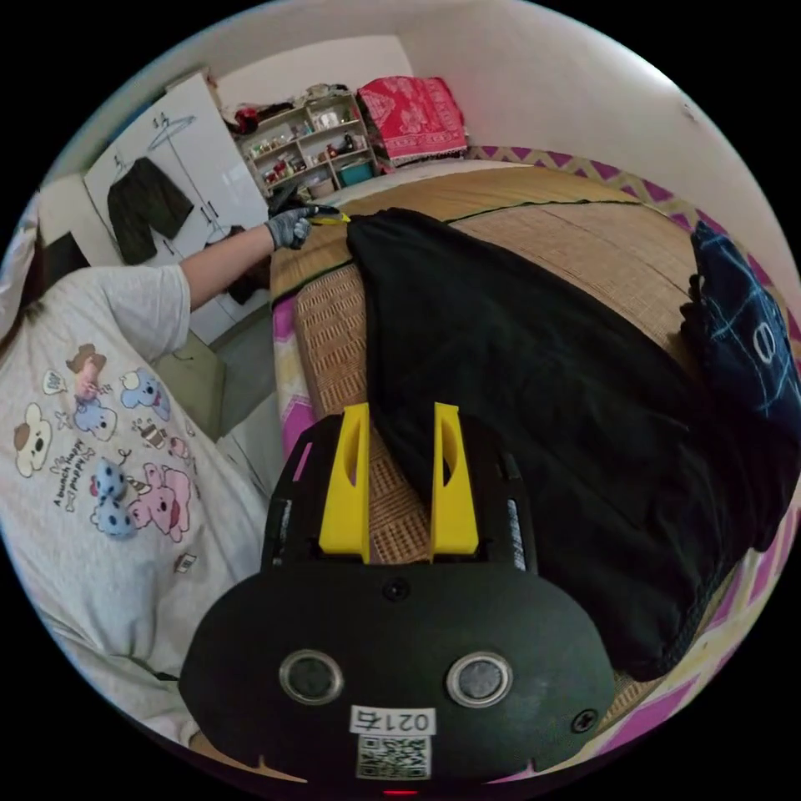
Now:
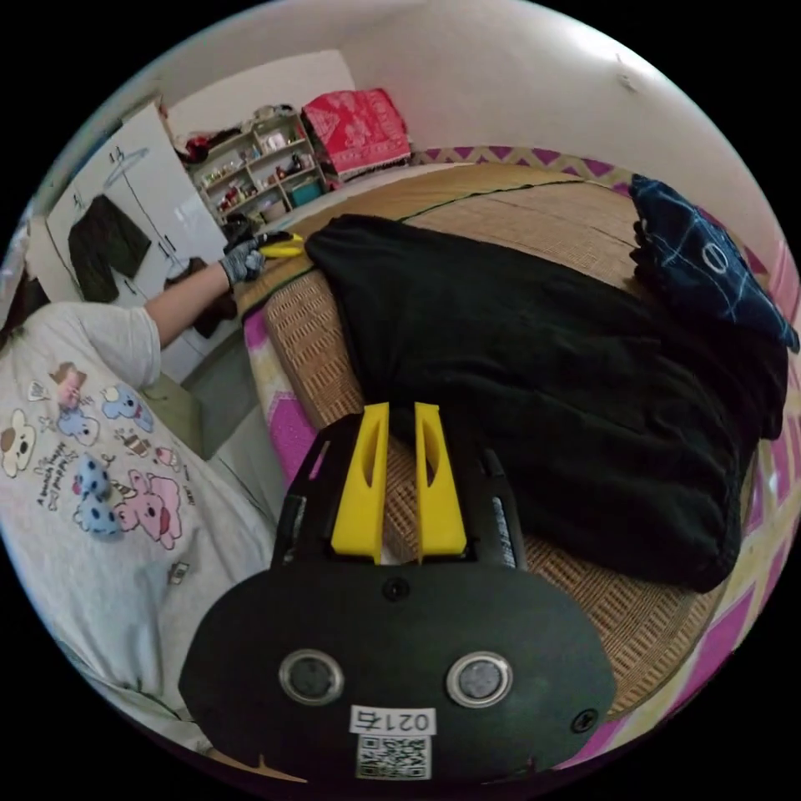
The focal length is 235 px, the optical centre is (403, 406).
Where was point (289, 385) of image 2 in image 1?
[307, 391]
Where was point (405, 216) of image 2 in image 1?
[453, 218]
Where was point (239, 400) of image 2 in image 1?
[265, 371]
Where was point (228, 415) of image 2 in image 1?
[251, 384]
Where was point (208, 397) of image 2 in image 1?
[234, 363]
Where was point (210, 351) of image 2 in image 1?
[243, 318]
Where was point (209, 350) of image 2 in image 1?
[241, 317]
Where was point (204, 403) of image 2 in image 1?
[229, 368]
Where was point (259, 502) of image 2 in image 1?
[266, 492]
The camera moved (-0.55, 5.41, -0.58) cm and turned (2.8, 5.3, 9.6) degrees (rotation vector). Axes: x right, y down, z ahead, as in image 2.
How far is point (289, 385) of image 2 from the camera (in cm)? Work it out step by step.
In image 1: (307, 391)
Lens distortion: small
With the camera's turn undone = (307, 391) rotated by (-2.8, -5.3, -9.6) degrees = (280, 421)
Shift in y = 421 - 385 = 36 px
Pixels from centre = 421 - 406 = 15 px
Depth = (focal length * move down - pixels from centre * move ahead) / shift = (235 * 5.41 - 15 * (-0.58)) / 36 = (1271.35 - (-8.7)) / 36 = 1280.05 / 36 = 35.6 cm
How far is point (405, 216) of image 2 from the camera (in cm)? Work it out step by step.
In image 1: (453, 218)
Lens distortion: too large to triangulate
Estimated depth: about 65.4 cm
